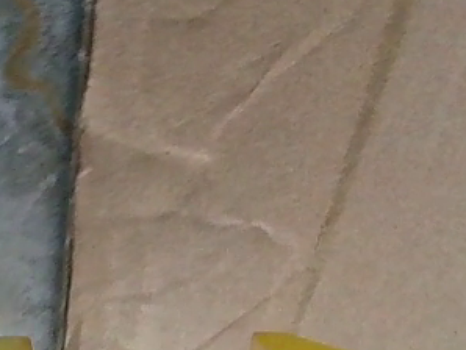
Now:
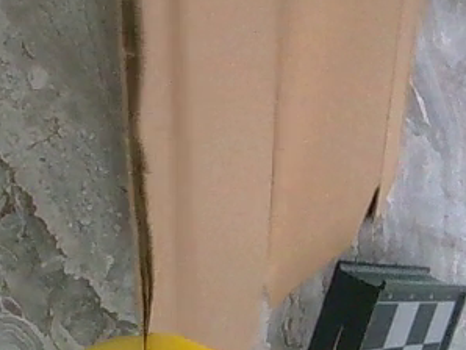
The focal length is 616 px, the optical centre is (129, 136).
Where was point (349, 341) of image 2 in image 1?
out of view
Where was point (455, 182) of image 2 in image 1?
out of view
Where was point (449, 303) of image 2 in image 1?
out of view
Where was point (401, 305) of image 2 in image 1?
out of view
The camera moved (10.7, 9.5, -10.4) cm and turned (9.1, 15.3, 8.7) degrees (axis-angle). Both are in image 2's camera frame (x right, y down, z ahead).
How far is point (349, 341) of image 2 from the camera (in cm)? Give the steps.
Same point in image 1: out of view, so can't triangulate
Depth ≈ 47.6 cm
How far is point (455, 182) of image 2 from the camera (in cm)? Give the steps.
Same point in image 1: out of view, so can't triangulate
Depth ≈ 60.5 cm
